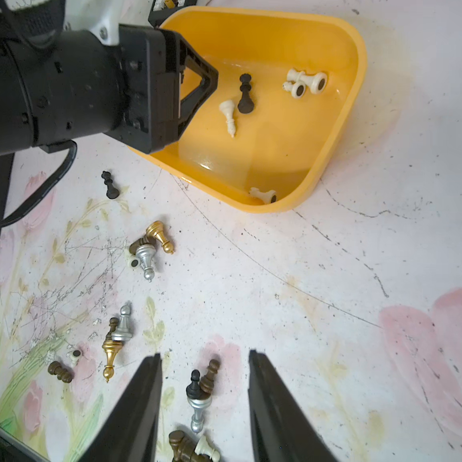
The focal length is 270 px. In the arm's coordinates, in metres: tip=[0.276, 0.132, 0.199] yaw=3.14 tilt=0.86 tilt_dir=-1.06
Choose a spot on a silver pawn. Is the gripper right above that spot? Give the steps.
Silver pawn: at (120, 335)
Where the gripper would land: (300, 321)
Offset right in the image ≈ -0.210 m
Offset up in the image ≈ -0.025 m
Image right, in the arm's axes = (cos(yaw), sin(yaw)) = (cos(3.14), sin(3.14)) = (-1.000, 0.002)
Image up, in the arm's axes = (-sin(yaw), cos(yaw)) = (-0.002, -1.000)
Move = offset right × image right + offset up × image up = -0.210 × (-1.000, 0.002) + (-0.025) × (-0.002, -1.000) = (0.210, 0.025) m
New position = tip + move = (0.276, 0.132) + (0.210, 0.025) = (0.486, 0.157) m
Length of the move = √(0.210² + 0.025²) = 0.211 m
Lined up (within 0.02 m)? 0.211 ≥ 0.02, so no
